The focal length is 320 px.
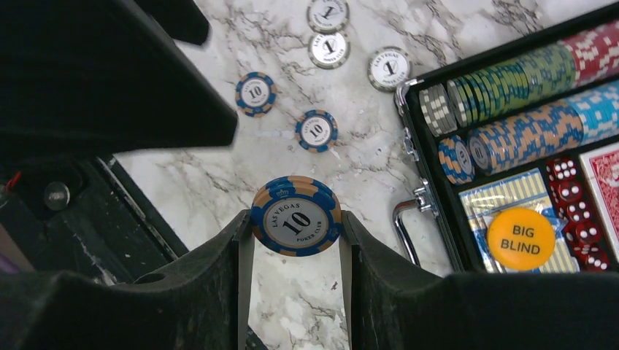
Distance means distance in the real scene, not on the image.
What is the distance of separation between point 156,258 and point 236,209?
10.1 cm

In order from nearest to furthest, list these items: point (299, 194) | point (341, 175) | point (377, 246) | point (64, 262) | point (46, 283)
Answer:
point (46, 283) < point (377, 246) < point (299, 194) < point (341, 175) < point (64, 262)

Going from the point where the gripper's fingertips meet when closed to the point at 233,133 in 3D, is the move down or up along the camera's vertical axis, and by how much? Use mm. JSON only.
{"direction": "up", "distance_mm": 33}

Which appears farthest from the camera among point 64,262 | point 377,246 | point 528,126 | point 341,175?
point 64,262

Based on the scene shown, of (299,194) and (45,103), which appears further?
(299,194)

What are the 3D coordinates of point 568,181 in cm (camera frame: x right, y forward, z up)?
(20.5, 25.0, -0.4)

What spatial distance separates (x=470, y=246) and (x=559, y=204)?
8.0 cm

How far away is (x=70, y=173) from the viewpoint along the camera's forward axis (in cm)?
33.4

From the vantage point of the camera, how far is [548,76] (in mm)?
232

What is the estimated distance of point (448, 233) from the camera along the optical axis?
255 millimetres

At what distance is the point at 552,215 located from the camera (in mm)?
250

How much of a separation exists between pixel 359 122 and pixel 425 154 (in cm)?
7.1

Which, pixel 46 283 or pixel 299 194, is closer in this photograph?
pixel 46 283

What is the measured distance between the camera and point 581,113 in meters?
0.229

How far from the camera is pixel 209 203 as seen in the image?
31.7cm

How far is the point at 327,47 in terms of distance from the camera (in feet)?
0.974

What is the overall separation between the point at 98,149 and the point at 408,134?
220mm

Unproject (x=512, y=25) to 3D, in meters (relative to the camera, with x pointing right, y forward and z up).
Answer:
(0.178, 0.278, 0.135)

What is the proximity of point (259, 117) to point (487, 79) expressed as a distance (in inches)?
7.79

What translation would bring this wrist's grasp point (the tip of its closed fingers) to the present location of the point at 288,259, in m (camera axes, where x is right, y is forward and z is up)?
(-0.017, 0.158, -0.062)

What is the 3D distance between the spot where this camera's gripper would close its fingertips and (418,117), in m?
0.151

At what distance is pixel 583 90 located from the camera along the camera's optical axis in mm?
244

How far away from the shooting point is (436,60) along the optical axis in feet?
0.941

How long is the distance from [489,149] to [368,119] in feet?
0.342

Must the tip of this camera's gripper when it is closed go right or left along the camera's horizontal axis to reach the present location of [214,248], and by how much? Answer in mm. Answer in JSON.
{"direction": "left", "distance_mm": 24}

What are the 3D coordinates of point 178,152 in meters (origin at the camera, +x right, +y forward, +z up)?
(-0.135, 0.321, 0.024)

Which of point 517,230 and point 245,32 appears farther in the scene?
point 245,32
